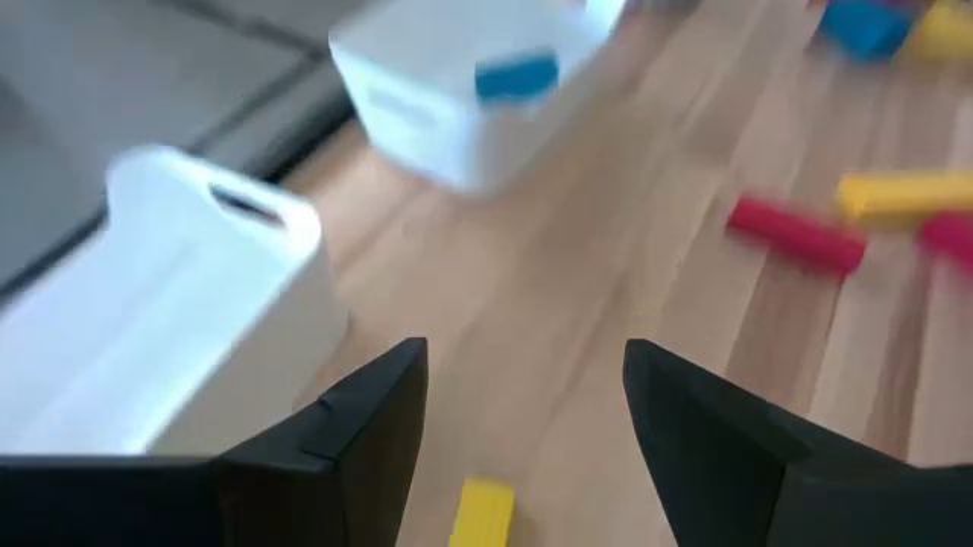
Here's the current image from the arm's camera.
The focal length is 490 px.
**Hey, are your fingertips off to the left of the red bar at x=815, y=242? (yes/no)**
yes

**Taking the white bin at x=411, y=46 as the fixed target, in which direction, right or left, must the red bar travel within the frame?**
left

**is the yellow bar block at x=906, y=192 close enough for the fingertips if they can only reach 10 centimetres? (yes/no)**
no

